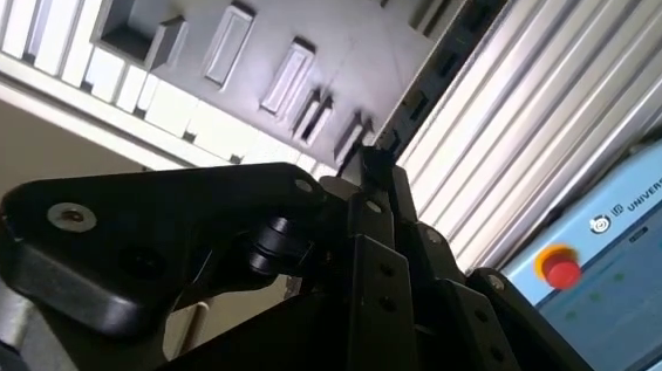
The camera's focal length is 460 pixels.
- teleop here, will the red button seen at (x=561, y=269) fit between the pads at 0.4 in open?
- no
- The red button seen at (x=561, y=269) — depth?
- Looks like 378 mm.
